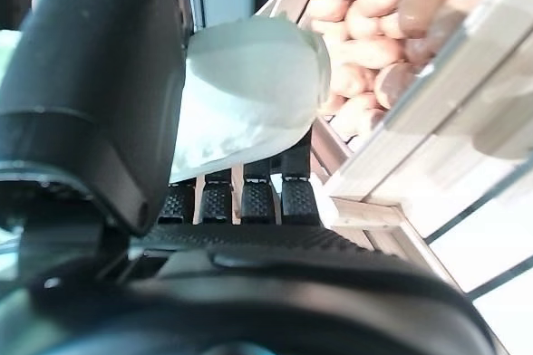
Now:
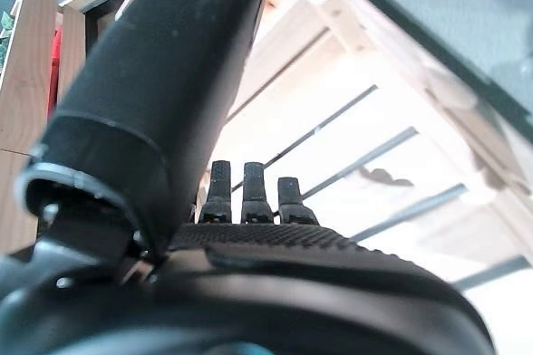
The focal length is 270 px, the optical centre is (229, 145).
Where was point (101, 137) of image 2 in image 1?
on the gripper
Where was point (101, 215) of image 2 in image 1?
on the gripper
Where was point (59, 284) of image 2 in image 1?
on the gripper
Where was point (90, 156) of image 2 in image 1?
on the gripper
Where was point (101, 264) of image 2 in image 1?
on the gripper
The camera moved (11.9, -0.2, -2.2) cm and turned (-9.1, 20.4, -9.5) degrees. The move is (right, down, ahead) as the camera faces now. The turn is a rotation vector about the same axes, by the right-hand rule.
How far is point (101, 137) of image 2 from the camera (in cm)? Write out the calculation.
Same point in image 1: it moves with the camera, so can't triangulate
Depth by eye: about 5.2 cm
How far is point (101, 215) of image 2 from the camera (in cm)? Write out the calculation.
Same point in image 1: it moves with the camera, so can't triangulate
Depth by eye: about 5.4 cm
